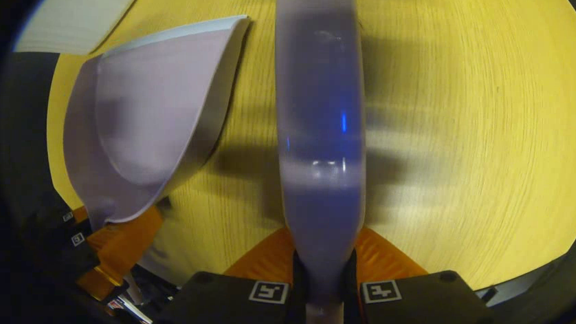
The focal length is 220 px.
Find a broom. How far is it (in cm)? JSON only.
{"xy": [320, 113], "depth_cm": 8.1}
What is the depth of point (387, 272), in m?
0.079
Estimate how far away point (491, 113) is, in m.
0.116
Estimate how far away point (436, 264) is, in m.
0.137
